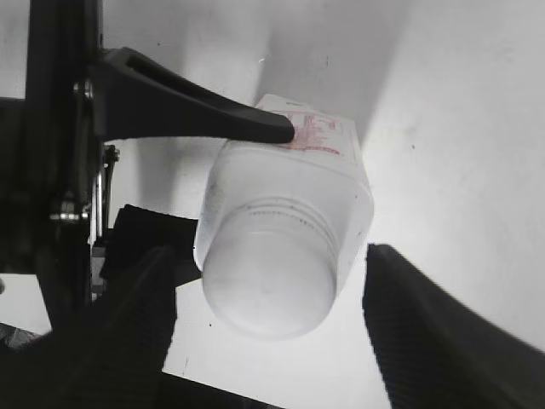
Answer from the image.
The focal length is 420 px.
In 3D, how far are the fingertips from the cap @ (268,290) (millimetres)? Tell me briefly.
4 mm.
